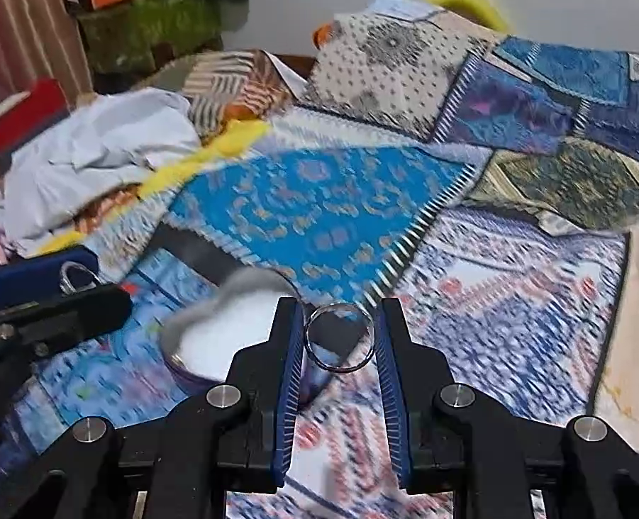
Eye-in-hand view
nearer the camera? the point at (413, 70) or the point at (610, 245)
The point at (610, 245)
how far away is the point at (38, 110) from the camera in this shot
(Unit: mm)
992 millimetres
In this image, which is closer: the point at (295, 335) or the point at (435, 266)?
The point at (295, 335)
What's the camera's distance to the point at (449, 264)? (Unit: mm)
332 millimetres
